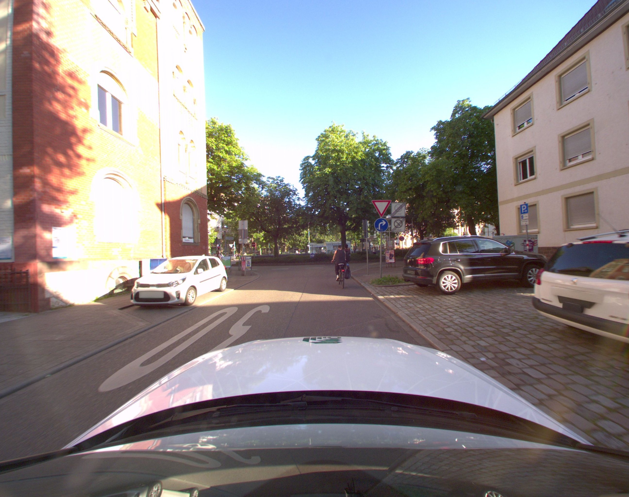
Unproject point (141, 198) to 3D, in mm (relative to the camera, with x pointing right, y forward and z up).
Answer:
(-7793, 10329, 2122)

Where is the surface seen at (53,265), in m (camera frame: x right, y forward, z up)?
(-7.64, 6.78, -0.53)

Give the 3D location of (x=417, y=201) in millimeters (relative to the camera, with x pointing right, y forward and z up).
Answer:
(7824, 18679, 3586)

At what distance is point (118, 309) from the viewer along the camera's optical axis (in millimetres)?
6552

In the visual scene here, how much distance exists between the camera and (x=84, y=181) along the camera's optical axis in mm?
7814

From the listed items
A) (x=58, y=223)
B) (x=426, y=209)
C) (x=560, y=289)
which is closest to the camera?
(x=560, y=289)

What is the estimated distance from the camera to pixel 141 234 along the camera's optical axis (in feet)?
33.5

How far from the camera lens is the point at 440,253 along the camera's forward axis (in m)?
6.93

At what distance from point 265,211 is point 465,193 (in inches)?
799

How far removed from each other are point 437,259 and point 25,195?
11.7 metres

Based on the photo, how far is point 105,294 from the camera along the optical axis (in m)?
8.34

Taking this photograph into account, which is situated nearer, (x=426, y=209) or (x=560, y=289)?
(x=560, y=289)

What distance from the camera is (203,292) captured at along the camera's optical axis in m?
8.03

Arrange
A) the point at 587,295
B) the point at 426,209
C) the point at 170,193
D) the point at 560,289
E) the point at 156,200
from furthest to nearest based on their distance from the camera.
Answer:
the point at 426,209 > the point at 170,193 > the point at 156,200 > the point at 560,289 > the point at 587,295

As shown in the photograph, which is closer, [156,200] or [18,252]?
[18,252]

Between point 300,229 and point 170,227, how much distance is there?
20314mm

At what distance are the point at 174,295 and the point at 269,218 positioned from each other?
21827 millimetres

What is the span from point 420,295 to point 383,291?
120cm

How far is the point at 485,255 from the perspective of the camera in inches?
271

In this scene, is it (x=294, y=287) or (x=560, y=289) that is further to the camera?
(x=294, y=287)

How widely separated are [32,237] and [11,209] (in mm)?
1009

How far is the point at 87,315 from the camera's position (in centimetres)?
599

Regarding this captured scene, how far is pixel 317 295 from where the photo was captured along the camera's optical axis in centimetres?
784
